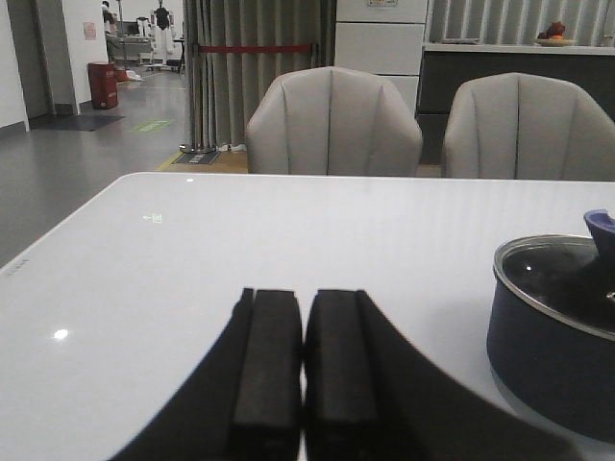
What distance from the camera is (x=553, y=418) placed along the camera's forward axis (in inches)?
13.23

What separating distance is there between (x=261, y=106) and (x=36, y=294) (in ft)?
2.981

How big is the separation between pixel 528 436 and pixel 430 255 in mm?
550

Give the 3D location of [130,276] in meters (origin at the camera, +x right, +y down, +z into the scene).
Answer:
(-0.198, 0.074, 0.525)

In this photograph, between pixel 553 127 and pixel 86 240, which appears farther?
pixel 553 127

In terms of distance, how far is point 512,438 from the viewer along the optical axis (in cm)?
6.2

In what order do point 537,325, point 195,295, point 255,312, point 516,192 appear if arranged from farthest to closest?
point 516,192 → point 195,295 → point 537,325 → point 255,312

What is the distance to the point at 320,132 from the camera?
4.469ft

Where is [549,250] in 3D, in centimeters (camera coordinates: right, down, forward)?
(21.0, 3.6, 41.5)

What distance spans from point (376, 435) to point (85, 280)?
1.666 feet

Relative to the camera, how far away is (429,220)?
0.711 metres

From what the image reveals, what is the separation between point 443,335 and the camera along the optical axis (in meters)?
0.435

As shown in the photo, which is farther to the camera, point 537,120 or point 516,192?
point 537,120

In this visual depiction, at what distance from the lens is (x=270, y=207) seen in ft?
2.442

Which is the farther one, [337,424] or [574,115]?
[574,115]

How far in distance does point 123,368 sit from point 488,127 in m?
1.181

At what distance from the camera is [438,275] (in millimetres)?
548

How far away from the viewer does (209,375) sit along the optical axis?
3.03 inches

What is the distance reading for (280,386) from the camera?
7.8 cm

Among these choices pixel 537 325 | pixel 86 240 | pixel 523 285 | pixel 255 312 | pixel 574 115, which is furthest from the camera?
pixel 574 115

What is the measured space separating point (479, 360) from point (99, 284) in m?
0.386

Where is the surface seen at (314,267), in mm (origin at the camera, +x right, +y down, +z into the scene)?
(8, 69, 559)

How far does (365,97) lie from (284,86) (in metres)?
0.230
